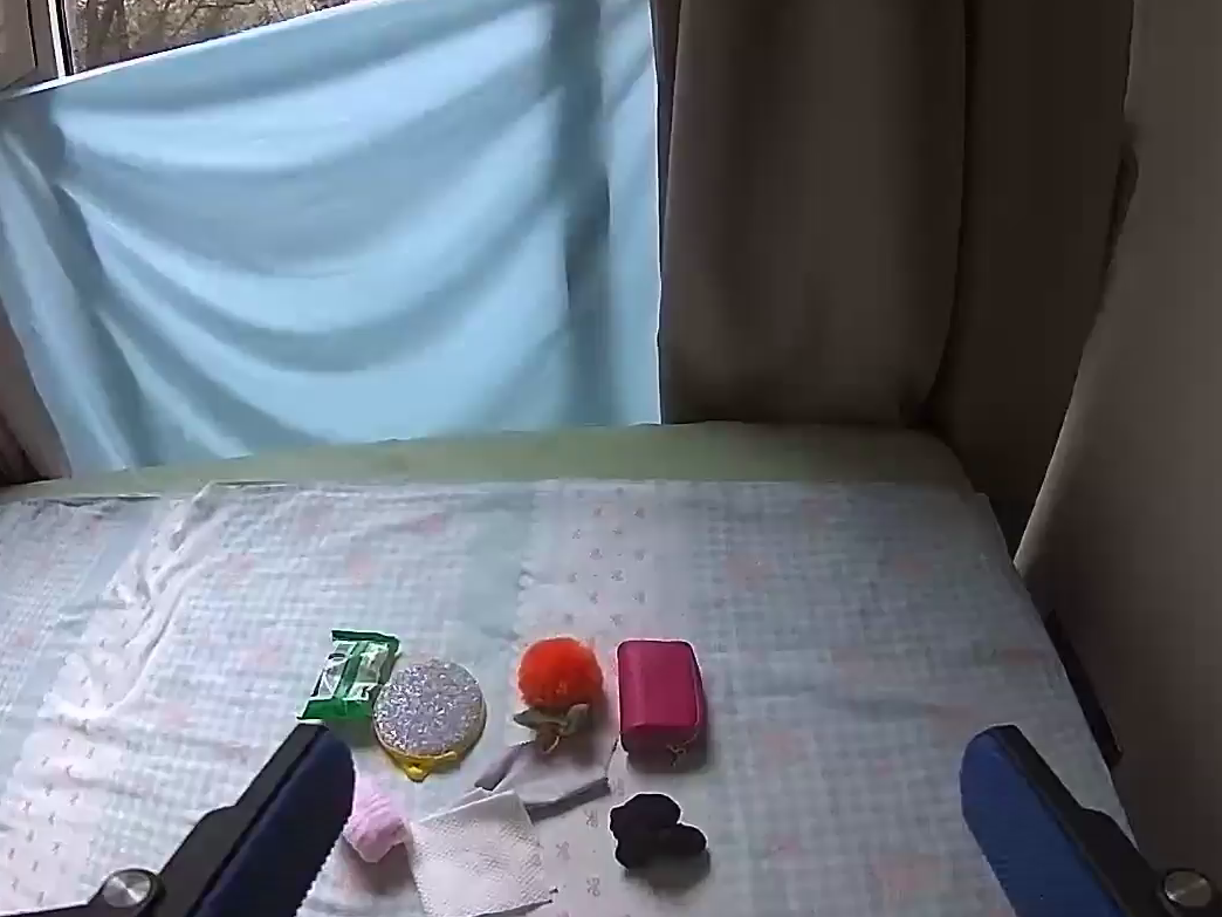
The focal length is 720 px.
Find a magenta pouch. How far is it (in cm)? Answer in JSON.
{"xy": [659, 698], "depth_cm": 58.2}
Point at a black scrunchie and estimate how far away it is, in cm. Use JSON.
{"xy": [656, 836], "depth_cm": 49.7}
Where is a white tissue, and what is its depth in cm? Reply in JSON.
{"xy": [480, 860], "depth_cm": 51.4}
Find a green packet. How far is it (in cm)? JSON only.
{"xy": [349, 675], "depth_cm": 62.2}
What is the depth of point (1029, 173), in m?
0.678
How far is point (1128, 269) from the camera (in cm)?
67.0
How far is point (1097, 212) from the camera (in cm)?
67.0
